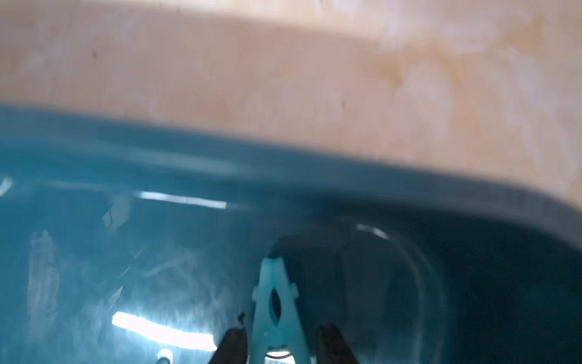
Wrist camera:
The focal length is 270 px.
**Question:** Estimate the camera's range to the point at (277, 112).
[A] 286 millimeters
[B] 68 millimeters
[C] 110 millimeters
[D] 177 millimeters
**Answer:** [C] 110 millimeters

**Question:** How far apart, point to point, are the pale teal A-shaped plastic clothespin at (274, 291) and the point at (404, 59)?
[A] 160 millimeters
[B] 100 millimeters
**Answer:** [B] 100 millimeters

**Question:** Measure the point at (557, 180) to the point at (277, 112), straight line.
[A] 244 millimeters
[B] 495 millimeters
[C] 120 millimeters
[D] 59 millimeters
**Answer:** [C] 120 millimeters

